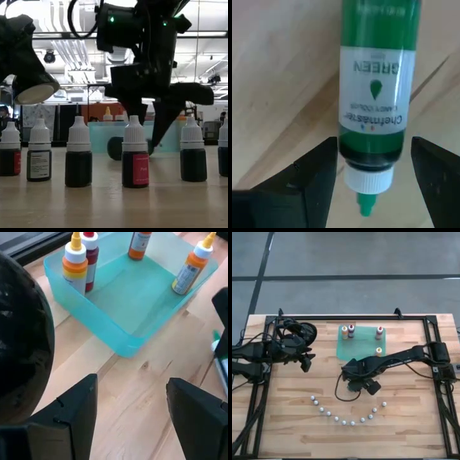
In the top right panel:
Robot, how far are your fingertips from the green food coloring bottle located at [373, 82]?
About 4.0 centimetres

